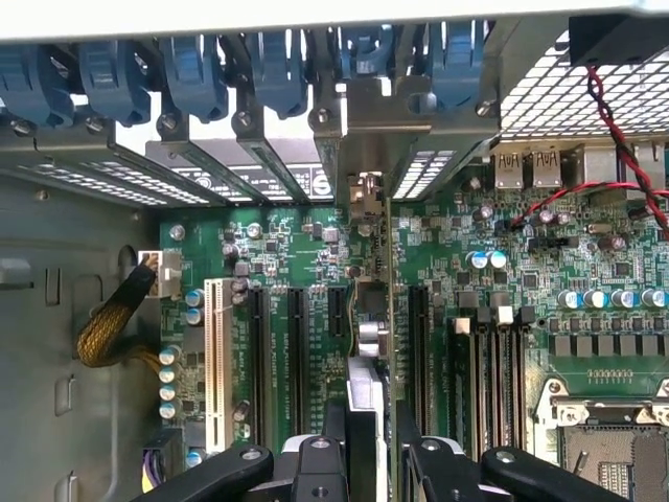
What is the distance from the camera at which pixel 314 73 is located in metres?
0.103

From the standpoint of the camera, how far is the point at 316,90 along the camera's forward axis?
105 mm

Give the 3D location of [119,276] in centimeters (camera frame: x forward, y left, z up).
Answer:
(19.8, 10.4, -1.0)

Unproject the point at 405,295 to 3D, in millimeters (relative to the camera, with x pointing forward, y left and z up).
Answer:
(211, -37, -20)

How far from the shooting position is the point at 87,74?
0.094 metres

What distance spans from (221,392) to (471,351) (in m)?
0.124

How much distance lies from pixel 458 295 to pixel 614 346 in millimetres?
80

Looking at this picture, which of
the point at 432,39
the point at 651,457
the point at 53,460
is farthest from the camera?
the point at 651,457

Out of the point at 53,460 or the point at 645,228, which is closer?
the point at 53,460

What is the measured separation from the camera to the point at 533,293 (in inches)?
8.20

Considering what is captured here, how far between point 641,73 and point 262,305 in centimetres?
17.6

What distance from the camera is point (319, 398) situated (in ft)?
0.700

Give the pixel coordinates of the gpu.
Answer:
(367, 383)

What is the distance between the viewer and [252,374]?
0.213 meters

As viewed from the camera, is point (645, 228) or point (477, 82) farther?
point (645, 228)

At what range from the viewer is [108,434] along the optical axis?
185 millimetres

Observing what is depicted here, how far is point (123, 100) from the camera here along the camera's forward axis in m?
0.098

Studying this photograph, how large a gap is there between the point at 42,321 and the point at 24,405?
2.9 centimetres
